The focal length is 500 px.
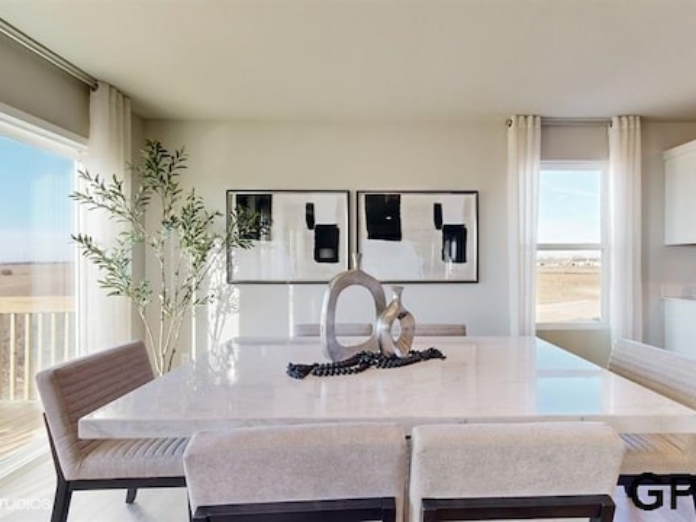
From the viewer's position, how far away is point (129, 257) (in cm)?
381

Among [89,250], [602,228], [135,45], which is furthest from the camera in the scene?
[602,228]

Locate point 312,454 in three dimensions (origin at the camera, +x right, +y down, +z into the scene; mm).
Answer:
(-70, 392, 1015)

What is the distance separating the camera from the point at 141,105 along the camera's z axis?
12.4 feet

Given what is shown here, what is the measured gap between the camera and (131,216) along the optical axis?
3561 mm

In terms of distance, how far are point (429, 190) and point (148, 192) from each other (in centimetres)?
223

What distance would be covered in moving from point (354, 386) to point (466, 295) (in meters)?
2.66

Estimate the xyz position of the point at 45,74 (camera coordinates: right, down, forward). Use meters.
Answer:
(-1.76, -1.09, 3.07)

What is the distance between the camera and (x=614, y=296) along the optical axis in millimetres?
3810

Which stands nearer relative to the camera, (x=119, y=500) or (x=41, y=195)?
(x=119, y=500)

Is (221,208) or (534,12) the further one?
(221,208)

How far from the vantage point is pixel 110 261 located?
3310mm

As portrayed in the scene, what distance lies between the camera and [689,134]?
3.87 m

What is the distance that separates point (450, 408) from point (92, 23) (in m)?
2.49

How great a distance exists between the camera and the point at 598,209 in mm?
4020

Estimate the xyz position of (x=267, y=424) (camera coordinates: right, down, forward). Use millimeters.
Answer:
(-196, 403, 1248)

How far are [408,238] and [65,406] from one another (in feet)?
9.11

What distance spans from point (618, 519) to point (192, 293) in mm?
3152

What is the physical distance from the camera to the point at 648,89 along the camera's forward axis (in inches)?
125

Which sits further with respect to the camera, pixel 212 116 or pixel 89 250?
pixel 212 116

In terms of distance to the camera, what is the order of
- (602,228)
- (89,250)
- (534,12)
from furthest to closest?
(602,228), (89,250), (534,12)

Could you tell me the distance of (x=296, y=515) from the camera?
1040mm

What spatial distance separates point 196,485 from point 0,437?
8.21 ft
